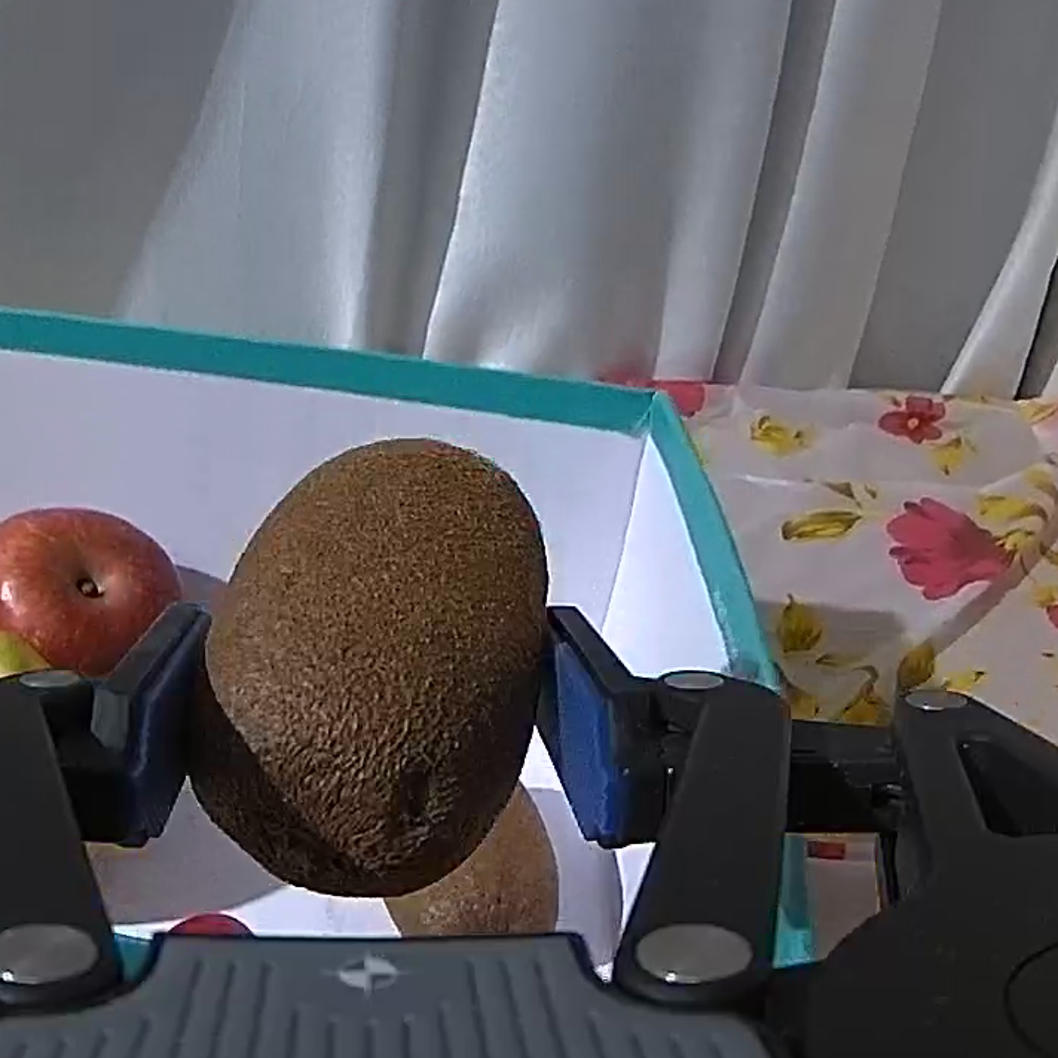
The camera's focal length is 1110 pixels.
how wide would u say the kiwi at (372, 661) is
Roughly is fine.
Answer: About 4 cm
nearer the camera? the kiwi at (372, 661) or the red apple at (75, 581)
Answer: The kiwi
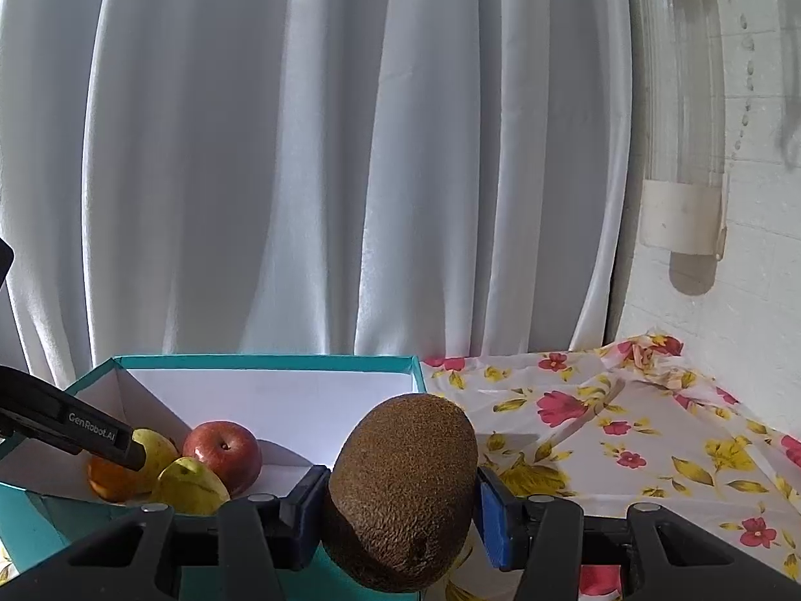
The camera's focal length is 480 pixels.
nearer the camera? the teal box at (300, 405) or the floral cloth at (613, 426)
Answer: The teal box
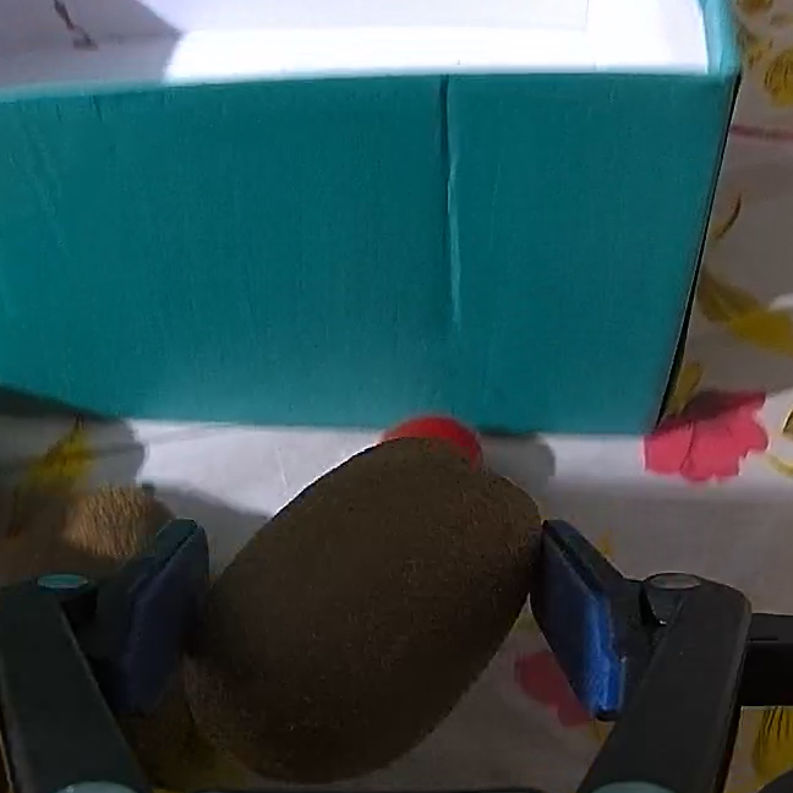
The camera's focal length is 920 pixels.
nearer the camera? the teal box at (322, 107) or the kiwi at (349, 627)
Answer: The kiwi
